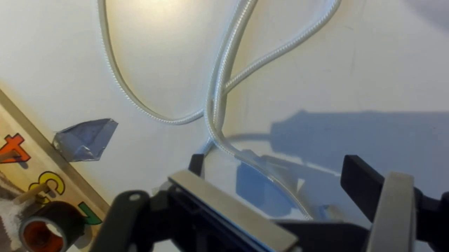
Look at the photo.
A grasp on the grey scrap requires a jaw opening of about 0.04 m.
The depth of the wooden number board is 0.24 m.
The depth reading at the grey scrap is 0.25 m.
